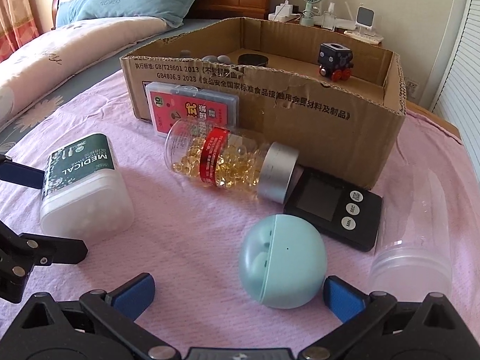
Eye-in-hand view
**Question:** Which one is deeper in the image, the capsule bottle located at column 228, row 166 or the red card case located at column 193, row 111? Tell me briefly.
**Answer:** The red card case lies farther out.

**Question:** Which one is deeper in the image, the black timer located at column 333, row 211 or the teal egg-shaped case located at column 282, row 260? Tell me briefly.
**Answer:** The black timer lies farther out.

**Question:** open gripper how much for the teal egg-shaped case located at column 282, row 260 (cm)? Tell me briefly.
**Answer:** It measures about 4.8 centimeters.

